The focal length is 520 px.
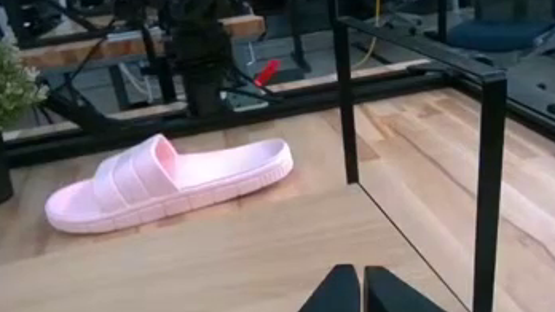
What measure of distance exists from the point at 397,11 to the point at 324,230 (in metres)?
4.73

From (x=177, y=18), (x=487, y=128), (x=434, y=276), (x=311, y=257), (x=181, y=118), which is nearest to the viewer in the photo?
(x=487, y=128)

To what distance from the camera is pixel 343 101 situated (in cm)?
41.4

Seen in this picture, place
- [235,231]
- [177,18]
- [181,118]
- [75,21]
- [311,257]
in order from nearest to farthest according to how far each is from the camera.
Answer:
[311,257], [235,231], [177,18], [181,118], [75,21]

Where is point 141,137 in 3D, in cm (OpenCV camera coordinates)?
(-18.5, -2.4, 73.8)

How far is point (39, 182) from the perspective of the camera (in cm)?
66.7

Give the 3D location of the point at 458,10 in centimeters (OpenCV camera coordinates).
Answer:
(129.4, -103.5, 366.5)

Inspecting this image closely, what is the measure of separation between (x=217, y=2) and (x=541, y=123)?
0.39 metres

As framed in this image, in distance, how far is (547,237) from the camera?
1.291 feet

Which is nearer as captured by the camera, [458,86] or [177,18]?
[177,18]

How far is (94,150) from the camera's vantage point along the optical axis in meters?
0.73

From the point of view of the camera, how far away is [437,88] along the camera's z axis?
786 millimetres

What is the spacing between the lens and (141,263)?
36.8 centimetres

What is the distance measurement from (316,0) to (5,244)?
4.37m

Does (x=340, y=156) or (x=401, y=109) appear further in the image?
(x=401, y=109)

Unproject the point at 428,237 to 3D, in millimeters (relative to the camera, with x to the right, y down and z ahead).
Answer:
(127, 68, 421)

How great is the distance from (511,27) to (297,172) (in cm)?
267.5

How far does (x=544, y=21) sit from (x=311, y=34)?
7.574 ft

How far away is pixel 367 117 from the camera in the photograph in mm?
714

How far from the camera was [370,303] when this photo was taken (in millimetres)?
85

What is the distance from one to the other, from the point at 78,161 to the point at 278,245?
1.451 feet

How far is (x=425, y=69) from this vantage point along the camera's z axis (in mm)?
810

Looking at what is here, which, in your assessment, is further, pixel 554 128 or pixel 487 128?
pixel 554 128
